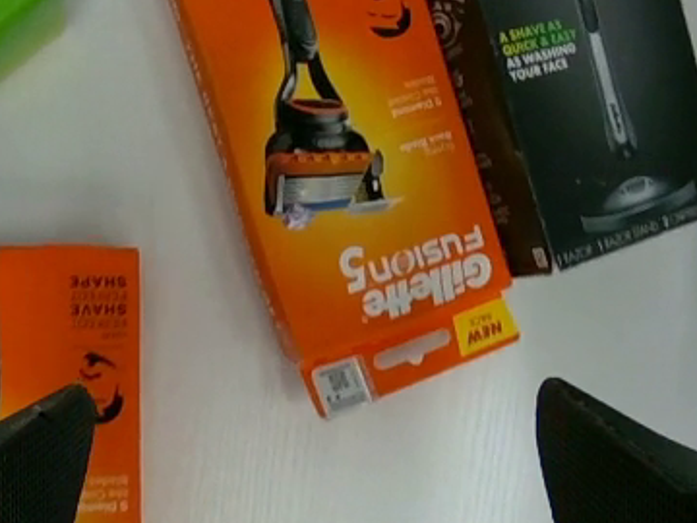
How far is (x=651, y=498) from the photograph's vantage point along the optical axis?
0.097 meters

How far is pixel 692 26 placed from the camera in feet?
1.305

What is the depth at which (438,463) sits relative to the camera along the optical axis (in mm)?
334

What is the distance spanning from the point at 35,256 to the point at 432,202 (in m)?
0.154

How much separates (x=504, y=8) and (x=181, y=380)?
0.190m

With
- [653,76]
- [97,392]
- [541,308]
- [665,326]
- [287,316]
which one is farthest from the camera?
[665,326]

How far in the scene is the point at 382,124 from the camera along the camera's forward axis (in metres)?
0.308

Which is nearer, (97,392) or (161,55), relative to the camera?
(97,392)

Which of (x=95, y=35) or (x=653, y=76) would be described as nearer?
(x=95, y=35)

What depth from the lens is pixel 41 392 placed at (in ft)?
0.837

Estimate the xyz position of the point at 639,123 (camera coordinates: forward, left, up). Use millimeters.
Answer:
(314, -117, 56)

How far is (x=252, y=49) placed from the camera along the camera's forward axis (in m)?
0.291

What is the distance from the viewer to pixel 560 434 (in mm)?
133

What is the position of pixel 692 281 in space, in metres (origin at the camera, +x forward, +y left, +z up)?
(0.389, -0.173, -0.011)

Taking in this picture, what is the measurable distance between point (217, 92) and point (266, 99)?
19mm

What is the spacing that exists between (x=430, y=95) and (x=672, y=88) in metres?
0.100

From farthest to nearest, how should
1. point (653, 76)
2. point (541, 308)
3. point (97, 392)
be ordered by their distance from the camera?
point (541, 308), point (653, 76), point (97, 392)

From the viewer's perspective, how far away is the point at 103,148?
29.1cm

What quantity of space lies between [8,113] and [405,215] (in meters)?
0.157

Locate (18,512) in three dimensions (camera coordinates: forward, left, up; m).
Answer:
(0.108, 0.049, -0.037)

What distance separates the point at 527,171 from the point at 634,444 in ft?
0.655

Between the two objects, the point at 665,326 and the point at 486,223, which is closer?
the point at 486,223

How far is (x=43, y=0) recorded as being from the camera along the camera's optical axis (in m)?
0.243
